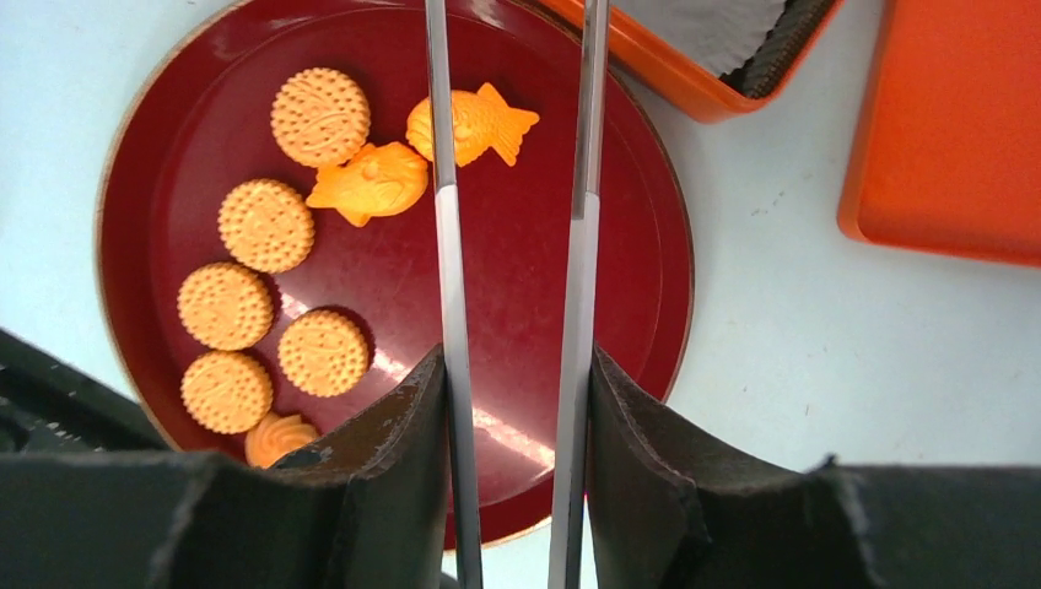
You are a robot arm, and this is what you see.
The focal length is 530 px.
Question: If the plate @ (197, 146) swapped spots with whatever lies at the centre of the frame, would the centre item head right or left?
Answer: Left

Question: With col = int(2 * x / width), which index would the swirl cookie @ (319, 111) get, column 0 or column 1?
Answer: Column 0

